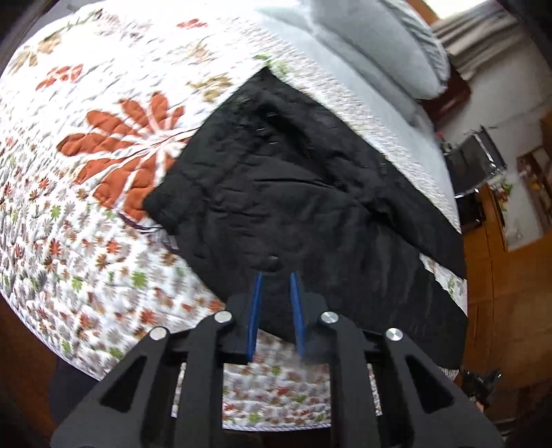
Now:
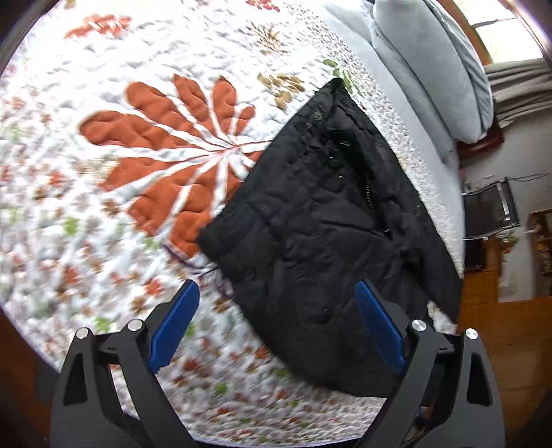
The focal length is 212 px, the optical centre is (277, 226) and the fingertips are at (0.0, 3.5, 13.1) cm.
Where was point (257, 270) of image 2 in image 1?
[189, 219]
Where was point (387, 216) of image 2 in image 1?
[337, 171]
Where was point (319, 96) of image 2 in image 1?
[246, 85]
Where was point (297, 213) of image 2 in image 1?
[227, 175]
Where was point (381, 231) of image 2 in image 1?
[330, 184]
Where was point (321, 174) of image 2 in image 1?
[251, 143]
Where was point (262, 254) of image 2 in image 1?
[192, 207]
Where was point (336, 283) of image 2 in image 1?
[279, 232]
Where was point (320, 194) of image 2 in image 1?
[251, 159]
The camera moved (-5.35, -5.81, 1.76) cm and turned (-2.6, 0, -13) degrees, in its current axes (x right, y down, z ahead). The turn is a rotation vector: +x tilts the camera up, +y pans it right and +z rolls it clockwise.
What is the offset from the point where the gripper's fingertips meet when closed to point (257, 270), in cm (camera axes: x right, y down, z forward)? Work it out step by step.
Match in image 1: (189, 219)
Lens distortion: small
Without the rotation = (189, 219) rotated by (2.6, 0, 13) degrees = (194, 190)
Shift in y = 190 - 270 = -80 px
Pixels from centre = 190 - 226 = -36 px
Depth = (focal length * move down - pixels from centre * move ahead) / shift = (212 * (-5.81) - (-36) * 1.76) / (-80) = (-1231.72 - (-63.36)) / (-80) = -1168.36 / (-80) = 14.6 cm
Right of the camera = (x - centre x) * depth / focal length = (257 - 277) * 14.6 / 212 = -1.4 cm
Down from the camera = (y - centre y) * depth / focal length = (270 - 226) * 14.6 / 212 = 3.0 cm
From the fingertips = (right, down, depth) - fingertips = (-1.4, 3.0, 14.6) - (0.0, 3.5, 13.1) = (-1.4, -0.5, 1.5) cm
If I closed now, would that point be between the fingertips? no
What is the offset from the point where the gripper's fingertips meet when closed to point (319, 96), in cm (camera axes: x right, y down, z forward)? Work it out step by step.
Match in image 1: (246, 85)
Lens distortion: too large to triangulate
Depth ≈ 24.1 cm
Right of the camera ≈ 5.7 cm
Down from the camera ≈ -17.4 cm
From the fingertips = (right, down, depth) - fingertips = (5.7, -17.4, 24.1) - (0.0, 3.5, 13.1) = (5.7, -20.9, 11.0) cm
If I closed now, would that point be between the fingertips? no
